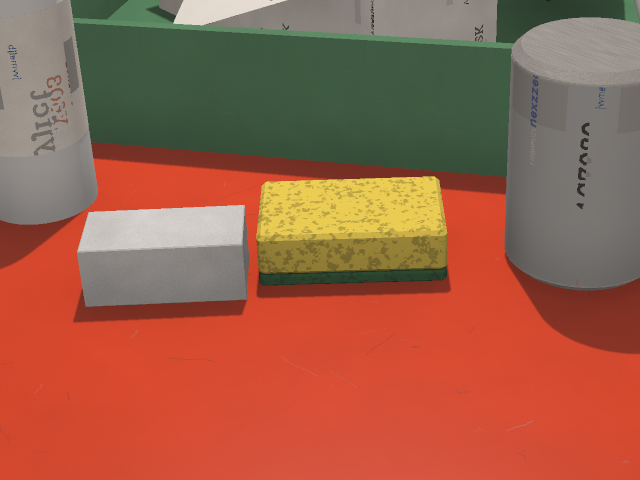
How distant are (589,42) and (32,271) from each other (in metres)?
0.290

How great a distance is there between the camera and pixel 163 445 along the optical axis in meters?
0.507

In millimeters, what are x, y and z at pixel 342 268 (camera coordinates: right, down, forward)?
(11, 14, 601)

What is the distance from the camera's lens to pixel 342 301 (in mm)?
592

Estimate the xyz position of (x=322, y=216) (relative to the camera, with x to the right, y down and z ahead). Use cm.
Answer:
(0.1, -1.1, 60.8)

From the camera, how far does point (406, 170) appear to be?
705 mm

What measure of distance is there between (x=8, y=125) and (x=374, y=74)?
0.195m

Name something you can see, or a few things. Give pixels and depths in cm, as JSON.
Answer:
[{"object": "can", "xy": [575, 154], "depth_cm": 55.4}, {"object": "sponge", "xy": [351, 231], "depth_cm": 59.4}]

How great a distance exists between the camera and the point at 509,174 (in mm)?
593

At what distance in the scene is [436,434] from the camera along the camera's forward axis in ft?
1.659

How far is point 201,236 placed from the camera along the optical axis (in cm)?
58.9

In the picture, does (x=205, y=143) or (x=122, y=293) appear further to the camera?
(x=205, y=143)

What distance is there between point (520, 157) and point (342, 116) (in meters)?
0.151

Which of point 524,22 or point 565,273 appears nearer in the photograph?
point 565,273

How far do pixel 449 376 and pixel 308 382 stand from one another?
0.060m

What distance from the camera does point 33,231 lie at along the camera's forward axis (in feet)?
2.173

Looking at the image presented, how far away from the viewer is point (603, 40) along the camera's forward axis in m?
0.567

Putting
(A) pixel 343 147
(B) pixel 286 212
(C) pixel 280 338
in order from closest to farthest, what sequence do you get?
1. (C) pixel 280 338
2. (B) pixel 286 212
3. (A) pixel 343 147
